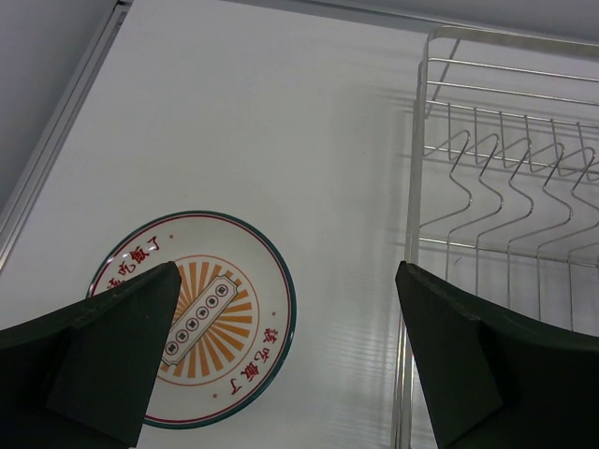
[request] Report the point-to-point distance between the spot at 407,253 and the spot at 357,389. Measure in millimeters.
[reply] roughly 141 mm
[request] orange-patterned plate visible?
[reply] Yes
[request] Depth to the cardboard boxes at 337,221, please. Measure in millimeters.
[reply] The camera can't see the cardboard boxes from here.
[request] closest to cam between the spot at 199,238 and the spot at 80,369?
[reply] The spot at 80,369 is closer to the camera.
